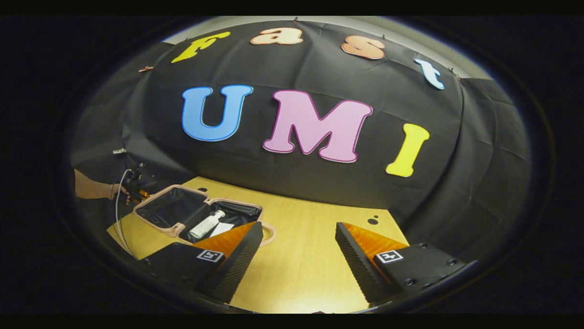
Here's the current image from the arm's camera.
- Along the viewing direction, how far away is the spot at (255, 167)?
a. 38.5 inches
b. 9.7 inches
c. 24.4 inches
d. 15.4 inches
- c. 24.4 inches
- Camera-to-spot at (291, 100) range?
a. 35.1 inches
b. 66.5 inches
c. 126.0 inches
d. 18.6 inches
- d. 18.6 inches
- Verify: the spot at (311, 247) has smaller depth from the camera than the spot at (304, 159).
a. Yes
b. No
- a. Yes
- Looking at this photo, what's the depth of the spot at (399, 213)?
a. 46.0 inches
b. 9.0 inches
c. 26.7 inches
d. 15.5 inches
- c. 26.7 inches
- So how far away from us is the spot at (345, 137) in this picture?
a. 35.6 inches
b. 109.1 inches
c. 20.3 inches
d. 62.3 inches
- c. 20.3 inches
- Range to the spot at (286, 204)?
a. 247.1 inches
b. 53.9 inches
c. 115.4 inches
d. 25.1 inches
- d. 25.1 inches
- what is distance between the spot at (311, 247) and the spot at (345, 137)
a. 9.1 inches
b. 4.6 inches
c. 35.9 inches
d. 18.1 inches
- d. 18.1 inches
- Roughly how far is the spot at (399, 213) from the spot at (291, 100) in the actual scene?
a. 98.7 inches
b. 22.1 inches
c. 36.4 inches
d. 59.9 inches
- c. 36.4 inches
